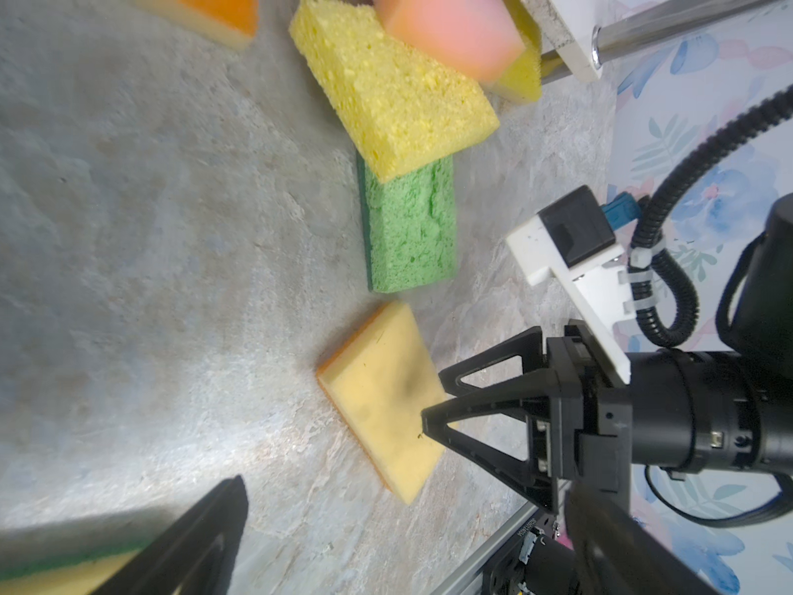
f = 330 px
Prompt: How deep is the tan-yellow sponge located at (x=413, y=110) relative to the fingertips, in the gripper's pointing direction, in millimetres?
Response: about 129 millimetres

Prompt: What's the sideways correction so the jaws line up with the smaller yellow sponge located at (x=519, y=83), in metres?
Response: right: 0.11 metres

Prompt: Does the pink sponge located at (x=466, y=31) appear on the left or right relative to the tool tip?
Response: right

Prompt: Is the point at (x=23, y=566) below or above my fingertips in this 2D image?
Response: below

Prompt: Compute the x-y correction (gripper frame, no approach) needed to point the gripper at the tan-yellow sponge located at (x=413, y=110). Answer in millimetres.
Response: right: 7 millimetres / up: 95 millimetres

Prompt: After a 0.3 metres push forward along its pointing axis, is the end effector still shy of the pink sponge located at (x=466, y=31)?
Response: no

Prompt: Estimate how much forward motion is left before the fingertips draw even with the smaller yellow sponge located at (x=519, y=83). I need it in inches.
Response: about 11 inches

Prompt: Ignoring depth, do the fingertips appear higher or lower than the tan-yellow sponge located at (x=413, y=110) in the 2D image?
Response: lower

